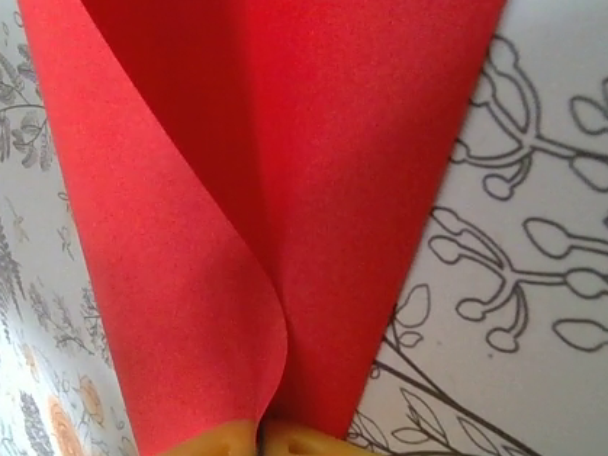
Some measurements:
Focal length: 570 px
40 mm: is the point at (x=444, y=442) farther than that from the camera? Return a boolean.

true

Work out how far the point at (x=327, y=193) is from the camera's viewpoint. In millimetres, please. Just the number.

68

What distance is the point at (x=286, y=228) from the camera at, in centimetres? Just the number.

7.4

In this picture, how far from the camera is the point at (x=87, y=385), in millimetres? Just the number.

175

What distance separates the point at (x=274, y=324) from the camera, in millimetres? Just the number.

82

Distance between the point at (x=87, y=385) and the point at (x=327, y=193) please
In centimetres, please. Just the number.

14.0

